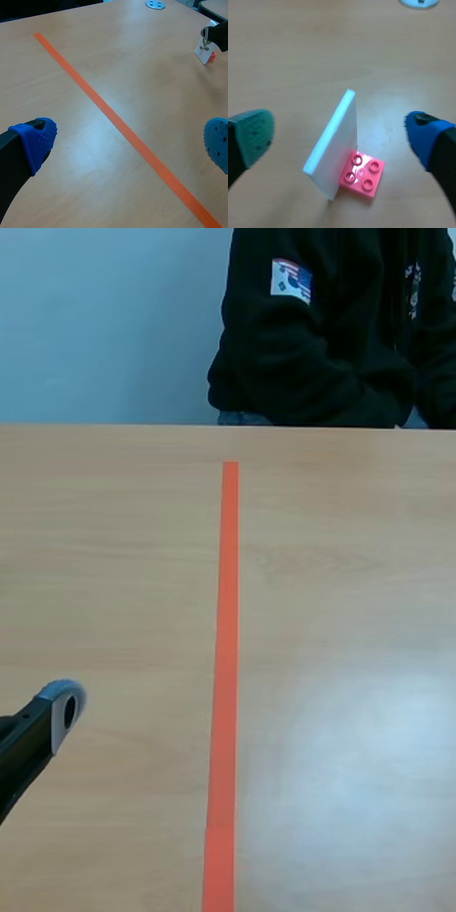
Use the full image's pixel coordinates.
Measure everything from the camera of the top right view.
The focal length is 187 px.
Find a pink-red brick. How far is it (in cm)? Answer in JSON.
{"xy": [362, 173], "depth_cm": 16.0}
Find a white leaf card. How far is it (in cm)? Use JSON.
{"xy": [332, 142], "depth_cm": 10.1}
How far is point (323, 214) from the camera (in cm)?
16.5
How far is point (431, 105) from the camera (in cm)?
22.5
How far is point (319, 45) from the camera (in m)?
0.282
